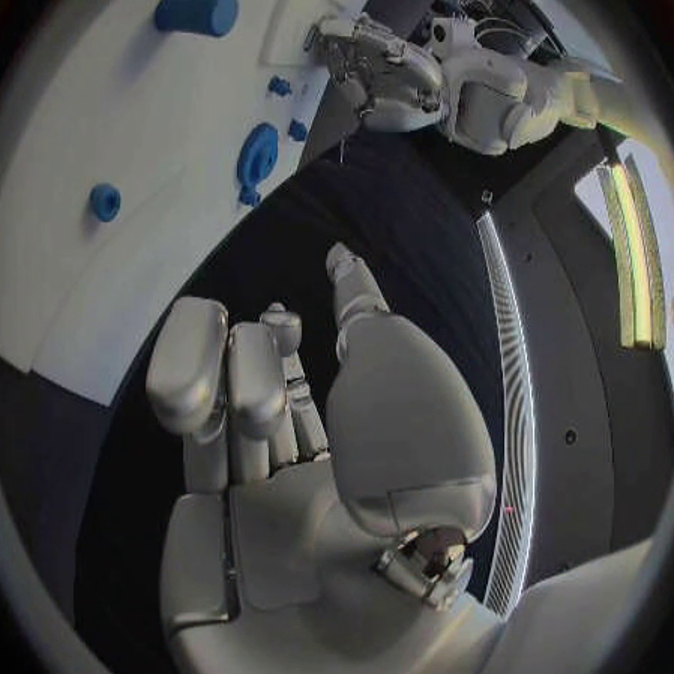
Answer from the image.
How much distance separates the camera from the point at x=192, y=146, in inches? 3.7 in
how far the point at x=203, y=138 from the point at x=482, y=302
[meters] 1.886 m
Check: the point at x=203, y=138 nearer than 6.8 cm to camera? No
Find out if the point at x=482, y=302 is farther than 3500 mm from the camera No
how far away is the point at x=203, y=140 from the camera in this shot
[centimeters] 9.9 cm
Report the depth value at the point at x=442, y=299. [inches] 43.2 in
